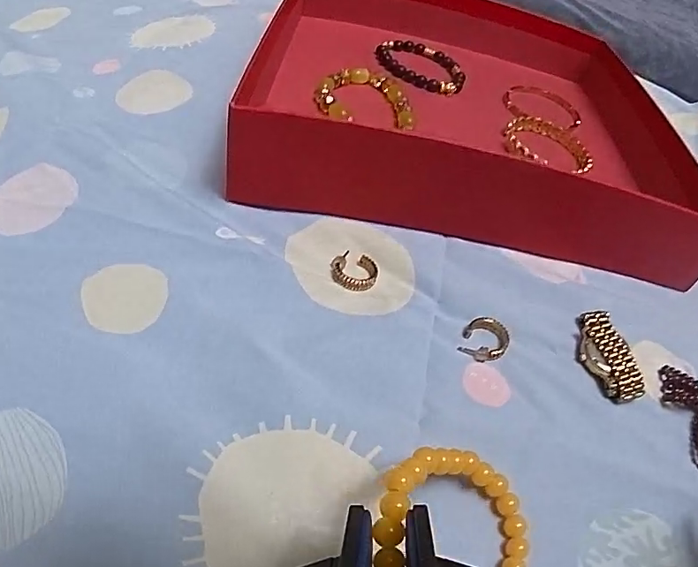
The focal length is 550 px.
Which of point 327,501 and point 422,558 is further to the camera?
point 327,501

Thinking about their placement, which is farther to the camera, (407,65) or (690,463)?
(407,65)

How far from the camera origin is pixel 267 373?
0.586 ft

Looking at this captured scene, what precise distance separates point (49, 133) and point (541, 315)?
0.260m

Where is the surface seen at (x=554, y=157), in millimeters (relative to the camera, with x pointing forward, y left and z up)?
(314, -124, 81)

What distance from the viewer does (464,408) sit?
183 mm

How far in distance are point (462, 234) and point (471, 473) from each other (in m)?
0.114

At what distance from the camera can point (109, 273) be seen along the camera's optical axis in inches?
7.71

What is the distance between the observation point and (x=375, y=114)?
0.302 meters

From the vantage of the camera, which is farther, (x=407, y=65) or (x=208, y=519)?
(x=407, y=65)

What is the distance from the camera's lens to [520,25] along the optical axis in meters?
0.381

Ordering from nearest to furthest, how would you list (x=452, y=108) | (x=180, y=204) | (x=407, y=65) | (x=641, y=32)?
(x=180, y=204), (x=452, y=108), (x=407, y=65), (x=641, y=32)

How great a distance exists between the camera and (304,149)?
0.209 meters

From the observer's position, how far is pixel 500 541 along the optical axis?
0.151m

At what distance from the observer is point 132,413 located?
16.0 cm

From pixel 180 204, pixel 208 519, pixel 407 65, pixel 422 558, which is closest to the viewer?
pixel 422 558

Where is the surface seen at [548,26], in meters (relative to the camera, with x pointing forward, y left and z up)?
(0.379, -0.151, 0.211)

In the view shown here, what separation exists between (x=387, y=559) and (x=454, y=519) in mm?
51

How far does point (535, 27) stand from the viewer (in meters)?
0.381

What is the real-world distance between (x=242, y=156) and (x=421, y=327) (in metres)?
0.098

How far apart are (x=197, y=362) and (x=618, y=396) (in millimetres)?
162

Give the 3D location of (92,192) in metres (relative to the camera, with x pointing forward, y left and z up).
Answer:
(0.225, 0.115, 0.045)

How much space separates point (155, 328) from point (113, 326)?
0.016 metres
